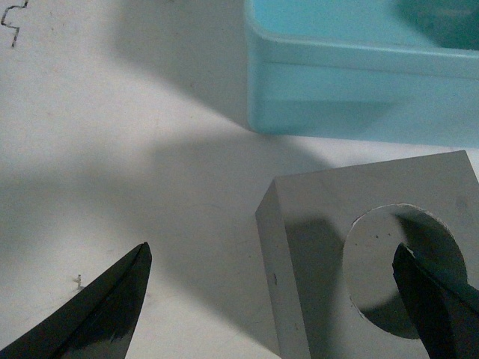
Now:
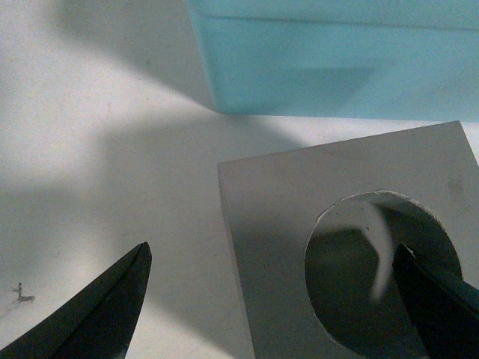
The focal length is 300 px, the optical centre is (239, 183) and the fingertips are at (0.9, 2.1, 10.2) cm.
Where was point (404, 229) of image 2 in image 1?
[418, 236]
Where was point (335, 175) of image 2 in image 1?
[366, 190]
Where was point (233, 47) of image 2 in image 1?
[280, 84]
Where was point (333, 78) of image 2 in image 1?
[358, 109]
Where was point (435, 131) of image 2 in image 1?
[446, 157]
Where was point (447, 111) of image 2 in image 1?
[447, 139]
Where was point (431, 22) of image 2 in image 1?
[441, 73]
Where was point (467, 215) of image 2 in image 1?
[471, 225]
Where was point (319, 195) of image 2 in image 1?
[354, 206]
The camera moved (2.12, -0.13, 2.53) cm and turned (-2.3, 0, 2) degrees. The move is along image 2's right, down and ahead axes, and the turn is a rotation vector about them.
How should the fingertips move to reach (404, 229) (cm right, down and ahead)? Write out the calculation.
Same point in image 1: (418, 236)
Lens distortion: small, but the shift is too small to rely on once the turn is undone
Estimated depth ≈ 10.6 cm
Right of the camera = (x − centre x) × depth ÷ focal length = (404 − 239) × 10.6 ÷ 300 = 5.8 cm
Down from the camera = (y − centre y) × depth ÷ focal length = (229 − 183) × 10.6 ÷ 300 = 1.6 cm
From the fingertips = (right, down, depth) − fingertips = (5.8, 1.6, 10.6) − (0.9, 2.1, 10.2) = (4.9, -0.5, 0.4) cm
Is that point where the fingertips would close? maybe
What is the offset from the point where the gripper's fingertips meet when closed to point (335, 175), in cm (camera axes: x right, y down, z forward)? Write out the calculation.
Same point in image 1: (366, 190)
Lens distortion: small
Corrected for the turn = (366, 190) rotated by (2.3, 0, -2) degrees = (366, 174)
Parallax in x = 366 − 335 = 31 px
Pixels from centre = 366 − 239 = 127 px
Depth = (focal length × move right − pixels from centre × move ahead) ÷ parallax = (300 × 2.12 − 127 × 2.53) ÷ 31 = (636 − 321.31) ÷ 31 = 314.69 ÷ 31 = 10.2 cm
Right of the camera = (x − centre x) × depth ÷ focal length = (335 − 239) × 10.2 ÷ 300 = 3.3 cm
Down from the camera = (y − centre y) × depth ÷ focal length = (175 − 183) × 10.2 ÷ 300 = -0.3 cm
From the fingertips = (right, down, depth) − fingertips = (3.3, -0.3, 10.2) − (0.9, 2.1, 10.2) = (2.4, -2.4, 0.0) cm
Is that point where the fingertips would close? no
